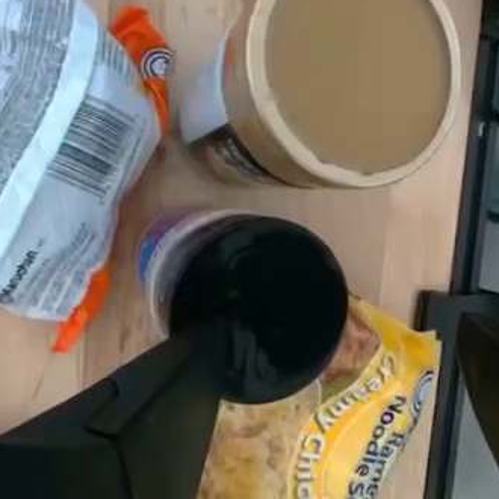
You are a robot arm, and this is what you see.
<question>How distant is the taller tan-lidded jar from the gripper fingertips in cm?</question>
<answer>About 5.0 cm</answer>
<question>How should I move — left/right, up/down — so the gripper aims at the yellow noodle packet in cm?</question>
<answer>1.3 cm to the right and 8.3 cm down</answer>
<question>How far to go forward till I'm level with the yellow noodle packet in cm?</question>
<answer>About 6.2 cm</answer>
